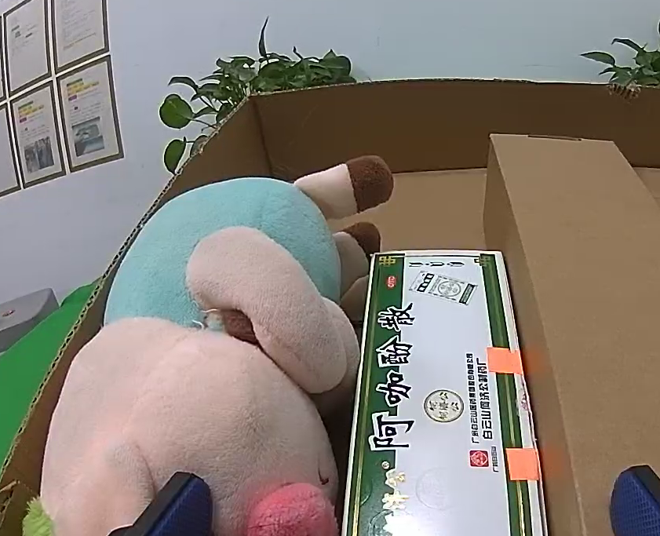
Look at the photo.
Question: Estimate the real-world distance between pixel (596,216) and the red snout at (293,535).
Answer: 0.187 meters

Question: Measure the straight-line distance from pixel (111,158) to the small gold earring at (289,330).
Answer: I can't tell, because I don't see any small gold earring.

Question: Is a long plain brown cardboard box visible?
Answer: yep

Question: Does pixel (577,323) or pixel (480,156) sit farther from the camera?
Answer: pixel (480,156)

